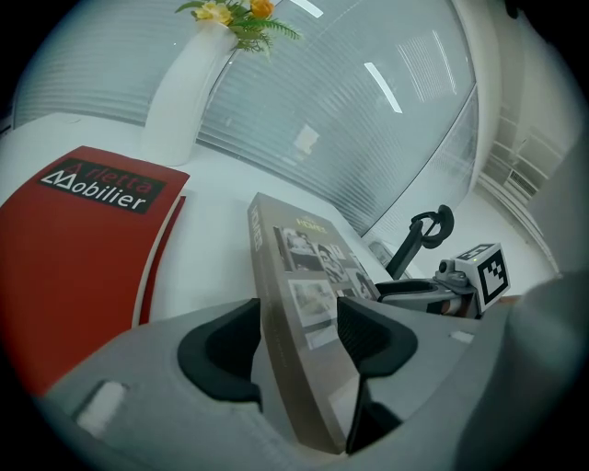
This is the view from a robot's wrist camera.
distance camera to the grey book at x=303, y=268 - 5 in
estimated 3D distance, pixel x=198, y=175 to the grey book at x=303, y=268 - 9 in
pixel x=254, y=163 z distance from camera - 17 in
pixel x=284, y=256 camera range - 5 in
